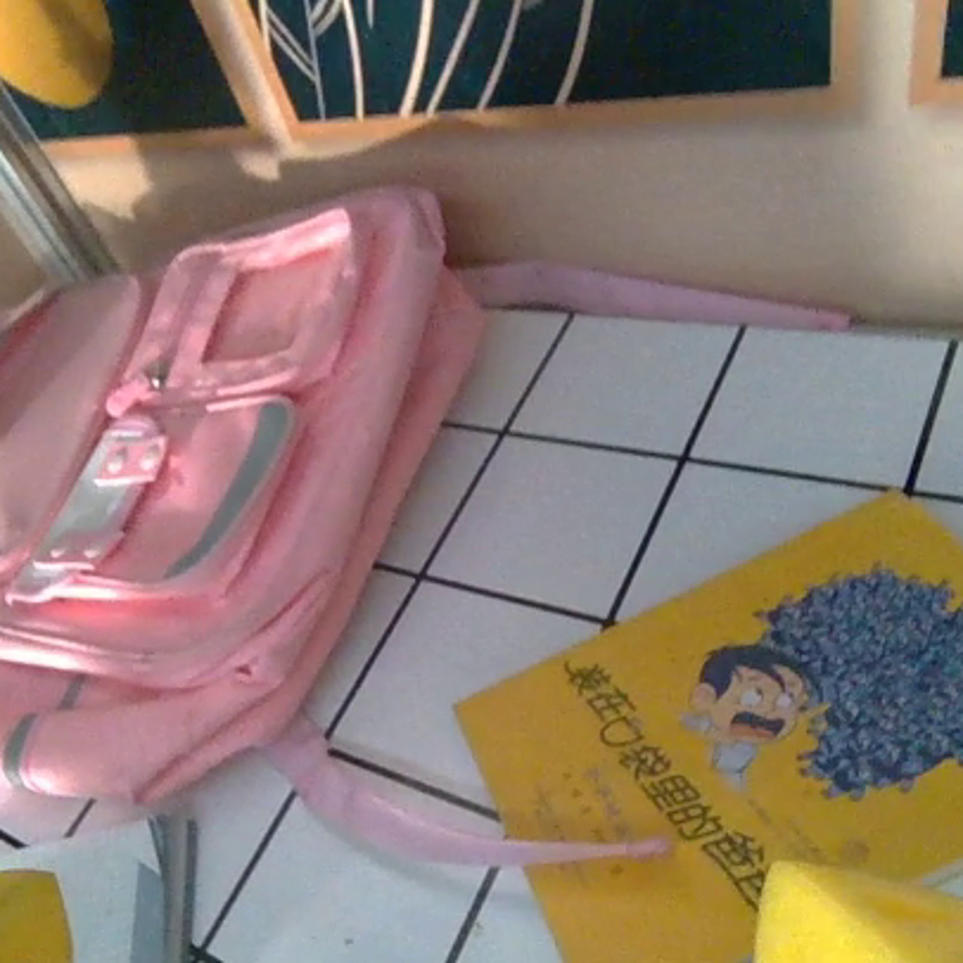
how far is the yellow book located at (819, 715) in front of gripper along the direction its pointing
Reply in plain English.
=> The yellow book located at (819, 715): 218 mm.
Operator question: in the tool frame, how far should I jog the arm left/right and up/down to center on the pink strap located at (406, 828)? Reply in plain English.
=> The in-plane displacement from the gripper axis to the pink strap located at (406, 828) amounts to 4 mm right and 196 mm down.
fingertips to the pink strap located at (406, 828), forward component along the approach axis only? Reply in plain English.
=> Approximately 231 mm.
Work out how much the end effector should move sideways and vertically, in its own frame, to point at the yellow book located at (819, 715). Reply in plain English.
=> It's 156 mm right and 130 mm down in the gripper's frame.
